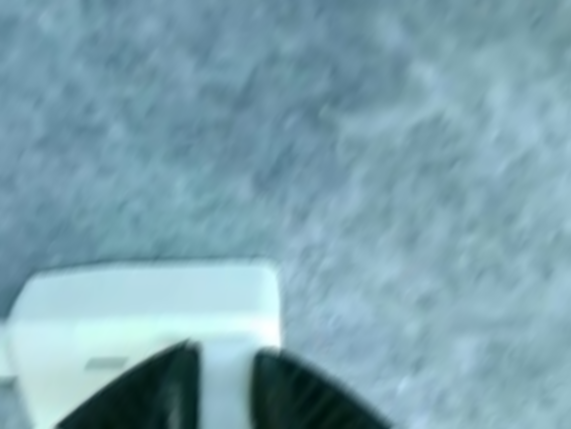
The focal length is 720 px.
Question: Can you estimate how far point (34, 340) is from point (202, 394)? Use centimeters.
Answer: 3.2

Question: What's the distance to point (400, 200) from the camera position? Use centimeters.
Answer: 12.3

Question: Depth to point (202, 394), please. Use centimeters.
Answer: 11.8

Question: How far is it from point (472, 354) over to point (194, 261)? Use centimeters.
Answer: 5.7

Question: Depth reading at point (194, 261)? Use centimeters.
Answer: 13.2

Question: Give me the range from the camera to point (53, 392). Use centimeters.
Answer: 13.0

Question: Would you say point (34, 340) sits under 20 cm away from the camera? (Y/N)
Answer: Y

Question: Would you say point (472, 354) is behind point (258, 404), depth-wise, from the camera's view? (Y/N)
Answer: Y

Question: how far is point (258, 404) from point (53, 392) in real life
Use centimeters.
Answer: 4.1

